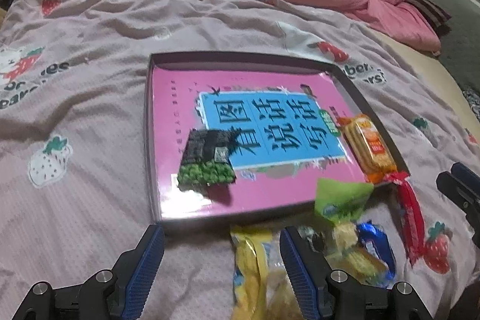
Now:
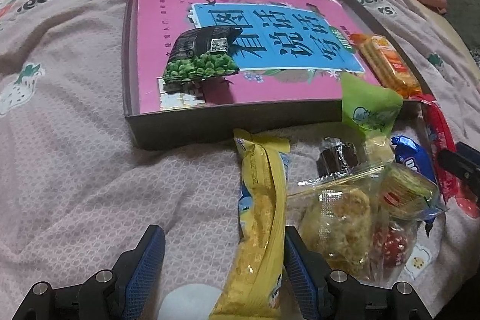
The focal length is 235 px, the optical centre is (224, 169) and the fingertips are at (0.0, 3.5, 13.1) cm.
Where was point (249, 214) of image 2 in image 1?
[241, 289]
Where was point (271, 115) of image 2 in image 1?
[258, 215]
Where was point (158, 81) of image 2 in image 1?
[172, 176]
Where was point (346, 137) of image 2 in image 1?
[318, 226]
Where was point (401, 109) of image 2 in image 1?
[372, 194]
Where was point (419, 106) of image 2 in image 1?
[391, 186]
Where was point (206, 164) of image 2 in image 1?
[209, 249]
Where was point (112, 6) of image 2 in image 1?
[130, 88]
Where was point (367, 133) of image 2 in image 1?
[335, 222]
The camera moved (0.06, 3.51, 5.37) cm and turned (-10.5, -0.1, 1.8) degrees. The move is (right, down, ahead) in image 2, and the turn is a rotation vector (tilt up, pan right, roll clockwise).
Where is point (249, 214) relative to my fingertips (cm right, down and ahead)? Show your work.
Same point in image 1: (241, 289)
Lens distortion: too large to triangulate
Depth ≈ 11.6 cm
Right of the camera = (x - centre x) × depth / focal length = (249 - 224) × 11.6 / 235 = 1.2 cm
Down from the camera = (y - centre y) × depth / focal length = (214 - 169) × 11.6 / 235 = 2.2 cm
Offset = (right, down, depth) - fingertips = (1.2, 2.2, 11.6) - (0.0, 3.5, 13.1) = (1.2, -1.3, -1.5) cm
Between the fingers? maybe
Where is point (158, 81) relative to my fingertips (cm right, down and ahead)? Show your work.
Same point in image 1: (172, 176)
Lens distortion: too large to triangulate
Depth ≈ 15.6 cm
Right of the camera ≈ -4.8 cm
Down from the camera ≈ -6.4 cm
Offset = (right, down, depth) - fingertips = (-4.8, -6.4, 15.6) - (0.0, 3.5, 13.1) = (-4.8, -9.9, 2.5) cm
Between the fingers? no
